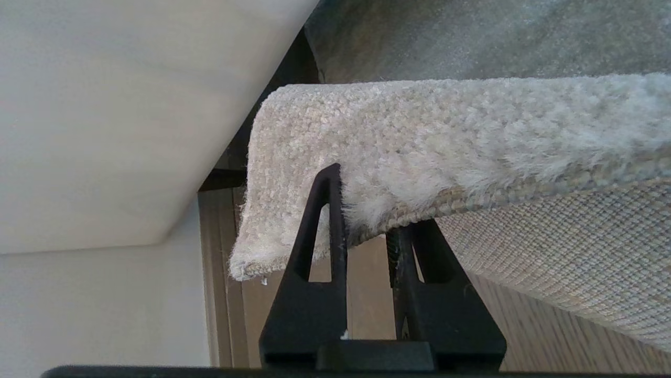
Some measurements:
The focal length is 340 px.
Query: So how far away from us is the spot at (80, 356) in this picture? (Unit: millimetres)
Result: Around 593 millimetres.
